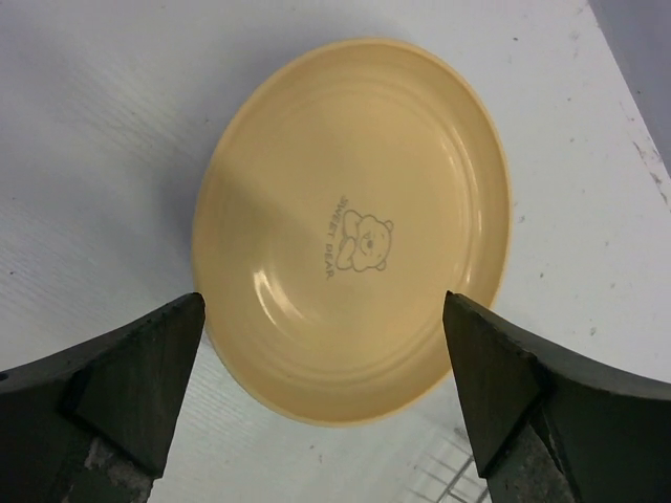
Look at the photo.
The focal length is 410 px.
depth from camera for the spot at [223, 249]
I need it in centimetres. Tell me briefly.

The camera depth at the spot at [223, 249] is 18.4 cm.

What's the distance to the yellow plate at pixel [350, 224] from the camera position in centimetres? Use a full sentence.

The camera sees the yellow plate at pixel [350, 224] at a depth of 22.4 cm.

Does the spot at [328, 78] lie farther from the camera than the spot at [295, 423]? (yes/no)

no

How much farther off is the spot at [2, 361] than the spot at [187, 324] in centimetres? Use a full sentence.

Taking the spot at [187, 324] as the reference, the spot at [2, 361] is farther away by 5.5 cm.

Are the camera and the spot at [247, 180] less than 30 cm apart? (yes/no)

yes

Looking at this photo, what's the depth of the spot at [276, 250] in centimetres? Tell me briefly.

The depth of the spot at [276, 250] is 20.5 cm.

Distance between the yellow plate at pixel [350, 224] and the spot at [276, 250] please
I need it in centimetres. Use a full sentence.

The distance from the yellow plate at pixel [350, 224] to the spot at [276, 250] is 4.4 cm.

